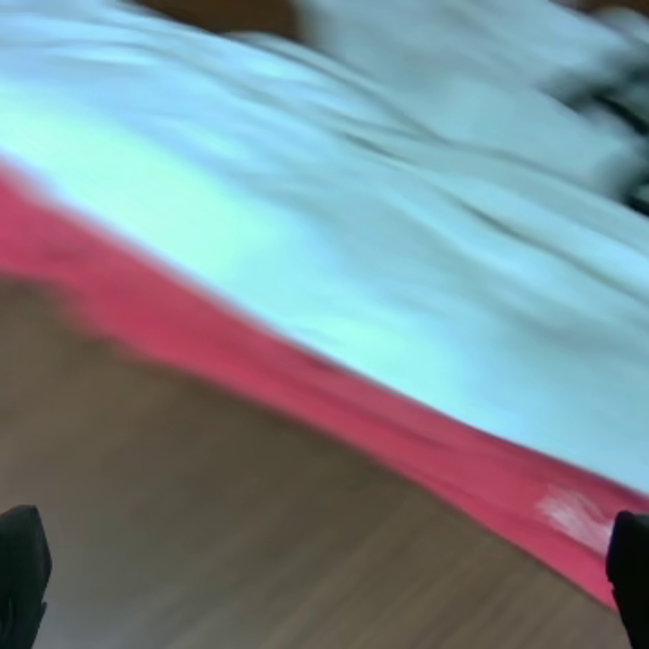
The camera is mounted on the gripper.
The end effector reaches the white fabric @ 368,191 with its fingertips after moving 1.2 cm right, 1.3 cm up and 20.6 cm forward.
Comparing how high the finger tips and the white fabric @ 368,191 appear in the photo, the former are lower.
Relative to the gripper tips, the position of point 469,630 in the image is lower.
